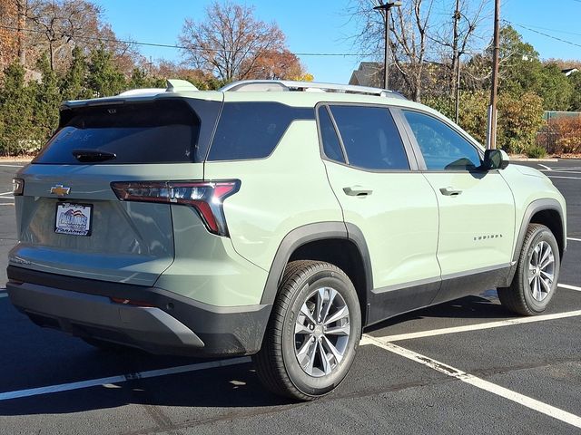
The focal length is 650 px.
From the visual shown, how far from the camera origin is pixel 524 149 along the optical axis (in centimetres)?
3819

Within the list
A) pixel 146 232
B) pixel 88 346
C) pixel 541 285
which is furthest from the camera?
pixel 541 285

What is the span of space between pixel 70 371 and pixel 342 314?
199 centimetres

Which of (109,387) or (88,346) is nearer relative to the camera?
(109,387)

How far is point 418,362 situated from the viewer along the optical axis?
4691 millimetres

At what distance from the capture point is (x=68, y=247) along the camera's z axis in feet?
12.4

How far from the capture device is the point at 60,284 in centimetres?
374

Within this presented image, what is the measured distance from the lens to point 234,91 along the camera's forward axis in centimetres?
391

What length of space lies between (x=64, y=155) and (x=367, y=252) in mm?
1993

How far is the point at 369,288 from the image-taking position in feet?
14.0

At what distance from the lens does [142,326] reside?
343cm

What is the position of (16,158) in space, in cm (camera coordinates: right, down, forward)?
(-1397, -303, 3312)

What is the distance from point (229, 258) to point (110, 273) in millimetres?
671

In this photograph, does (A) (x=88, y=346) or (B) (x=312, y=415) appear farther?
(A) (x=88, y=346)

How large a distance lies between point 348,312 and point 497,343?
5.60 ft

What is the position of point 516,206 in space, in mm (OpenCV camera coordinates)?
(1921, -97, 5527)

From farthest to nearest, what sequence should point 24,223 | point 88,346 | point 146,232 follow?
point 88,346 → point 24,223 → point 146,232

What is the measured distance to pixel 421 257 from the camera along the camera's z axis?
183 inches

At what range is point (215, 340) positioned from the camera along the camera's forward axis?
3479 millimetres

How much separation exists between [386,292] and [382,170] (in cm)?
83

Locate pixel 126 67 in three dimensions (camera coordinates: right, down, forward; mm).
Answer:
(-16187, -14842, 64125)

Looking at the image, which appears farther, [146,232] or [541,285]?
[541,285]

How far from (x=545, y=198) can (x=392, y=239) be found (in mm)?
2271
